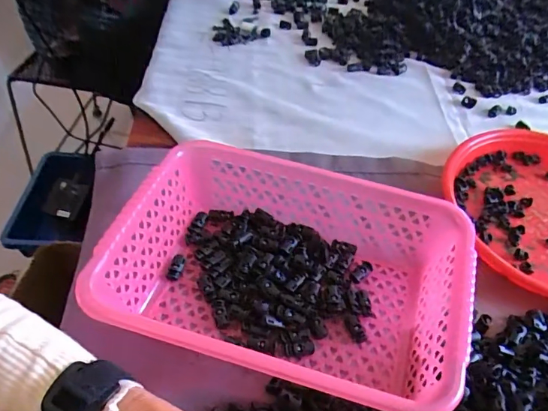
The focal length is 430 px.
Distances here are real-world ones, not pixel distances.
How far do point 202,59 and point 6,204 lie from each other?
1676 millimetres

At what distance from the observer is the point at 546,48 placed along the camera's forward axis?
76.1 cm

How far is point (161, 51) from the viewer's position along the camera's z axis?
73.2cm

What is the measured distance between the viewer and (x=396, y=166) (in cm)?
55.9

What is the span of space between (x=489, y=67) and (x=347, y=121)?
10.89 inches

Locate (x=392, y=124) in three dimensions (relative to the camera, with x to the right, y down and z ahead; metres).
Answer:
(0.170, -0.110, 0.633)

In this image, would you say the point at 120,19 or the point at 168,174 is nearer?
the point at 168,174

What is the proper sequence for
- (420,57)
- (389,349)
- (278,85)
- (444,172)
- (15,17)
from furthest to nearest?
1. (15,17)
2. (420,57)
3. (278,85)
4. (444,172)
5. (389,349)

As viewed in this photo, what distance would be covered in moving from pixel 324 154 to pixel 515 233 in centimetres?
24.6

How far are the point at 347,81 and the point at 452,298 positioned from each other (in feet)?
1.46

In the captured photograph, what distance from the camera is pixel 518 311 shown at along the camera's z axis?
1.382 feet

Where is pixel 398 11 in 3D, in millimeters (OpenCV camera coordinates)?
(217, -326, 801)

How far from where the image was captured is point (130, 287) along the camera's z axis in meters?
0.39

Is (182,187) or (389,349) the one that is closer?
(389,349)

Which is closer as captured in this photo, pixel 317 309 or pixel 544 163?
pixel 317 309

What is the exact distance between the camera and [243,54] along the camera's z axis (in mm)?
749

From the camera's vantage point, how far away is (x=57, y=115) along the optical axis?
1.03 m

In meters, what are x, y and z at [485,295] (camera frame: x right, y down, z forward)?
(0.221, 0.095, 0.433)

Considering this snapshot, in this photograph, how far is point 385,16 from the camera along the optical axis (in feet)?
2.61

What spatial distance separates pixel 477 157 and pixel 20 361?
1.753 ft

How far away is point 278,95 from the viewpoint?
660mm

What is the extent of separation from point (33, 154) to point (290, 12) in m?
0.72

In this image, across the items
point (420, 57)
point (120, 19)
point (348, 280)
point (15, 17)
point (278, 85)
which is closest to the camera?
point (348, 280)
